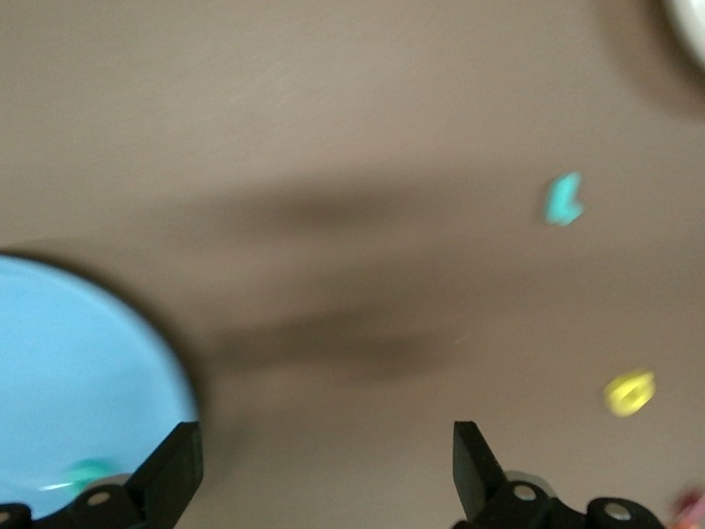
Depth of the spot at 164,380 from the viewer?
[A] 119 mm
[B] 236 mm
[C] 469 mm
[B] 236 mm
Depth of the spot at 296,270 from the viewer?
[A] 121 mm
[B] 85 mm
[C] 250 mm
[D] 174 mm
[C] 250 mm
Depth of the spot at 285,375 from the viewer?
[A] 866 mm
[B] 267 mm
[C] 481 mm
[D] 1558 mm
[B] 267 mm
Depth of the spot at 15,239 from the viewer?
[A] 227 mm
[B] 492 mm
[A] 227 mm
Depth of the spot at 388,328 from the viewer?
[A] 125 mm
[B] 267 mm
[B] 267 mm
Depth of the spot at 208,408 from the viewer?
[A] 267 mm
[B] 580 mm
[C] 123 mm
[A] 267 mm
